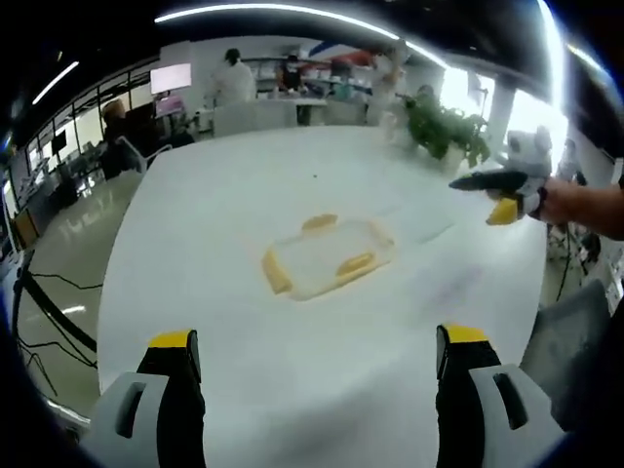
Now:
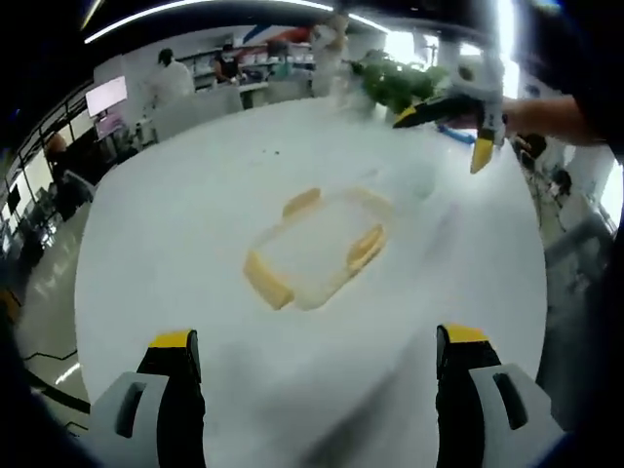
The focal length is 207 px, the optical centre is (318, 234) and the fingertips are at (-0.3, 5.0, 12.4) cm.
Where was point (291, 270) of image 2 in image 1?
[295, 269]
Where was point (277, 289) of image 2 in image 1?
[279, 280]
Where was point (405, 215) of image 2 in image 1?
[403, 251]
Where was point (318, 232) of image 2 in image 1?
[324, 248]
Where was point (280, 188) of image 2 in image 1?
[307, 207]
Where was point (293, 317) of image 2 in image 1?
[286, 302]
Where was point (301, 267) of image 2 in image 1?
[303, 270]
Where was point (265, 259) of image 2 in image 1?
[278, 257]
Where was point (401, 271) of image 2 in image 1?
[380, 292]
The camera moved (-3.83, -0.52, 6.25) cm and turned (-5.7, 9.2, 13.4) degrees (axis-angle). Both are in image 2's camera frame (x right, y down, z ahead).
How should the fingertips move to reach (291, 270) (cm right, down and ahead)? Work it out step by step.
Same point in image 1: (295, 269)
Lens distortion: small
Corrected for the turn = (295, 269) rotated by (5.7, -9.2, -13.4) degrees = (268, 257)
Shift in x = 268 − 291 = -23 px
Pixels from centre = 268 − 318 = -50 px
Depth = (focal length × move right − pixels from centre × move ahead) ÷ shift = (207 × (-3.83) − (-50) × 6.25) ÷ (-23) = (-792.81 − (-312.5)) ÷ (-23) = -480.31 ÷ (-23) = 20.9 cm
Right of the camera = (x − centre x) × depth ÷ focal length = (291 − 318) × 20.9 ÷ 207 = -2.7 cm
Down from the camera = (y − centre y) × depth ÷ focal length = (270 − 234) × 20.9 ÷ 207 = 3.6 cm
From the fingertips = (right, down, depth) − fingertips = (-2.7, 3.6, 20.9) − (-0.3, 5.0, 12.4) = (-2.4, -1.4, 8.5) cm
Between the fingers? no
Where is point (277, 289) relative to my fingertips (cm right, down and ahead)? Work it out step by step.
Same point in image 1: (279, 280)
Lens distortion: too large to triangulate
Depth by eye ≈ 19.7 cm
Right of the camera ≈ -4.0 cm
Down from the camera ≈ 5.4 cm
From the fingertips = (right, down, depth) − fingertips = (-4.0, 5.4, 19.7) − (-0.3, 5.0, 12.4) = (-3.7, 0.4, 7.3) cm
Between the fingers? no
